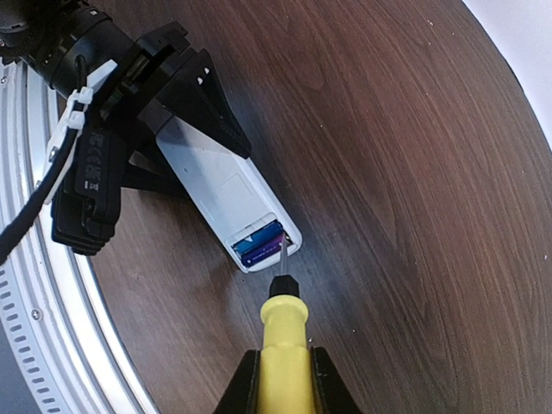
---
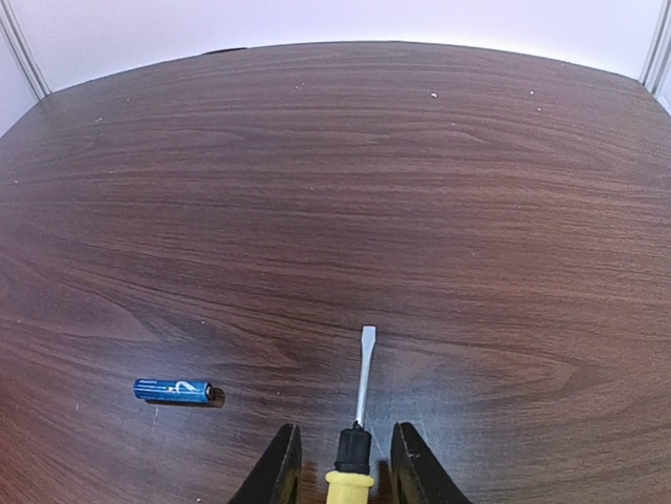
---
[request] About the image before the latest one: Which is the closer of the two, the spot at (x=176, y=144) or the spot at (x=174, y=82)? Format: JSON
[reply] {"value": "spot at (x=174, y=82)"}
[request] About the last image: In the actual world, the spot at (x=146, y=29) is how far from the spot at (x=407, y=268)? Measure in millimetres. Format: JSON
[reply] {"value_mm": 591}
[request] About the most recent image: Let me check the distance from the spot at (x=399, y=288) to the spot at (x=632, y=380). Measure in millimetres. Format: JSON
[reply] {"value_mm": 143}
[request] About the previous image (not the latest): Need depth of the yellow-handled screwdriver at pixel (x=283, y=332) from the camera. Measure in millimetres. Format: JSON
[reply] {"value_mm": 92}
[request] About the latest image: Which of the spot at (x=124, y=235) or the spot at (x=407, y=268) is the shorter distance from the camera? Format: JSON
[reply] {"value": "spot at (x=407, y=268)"}
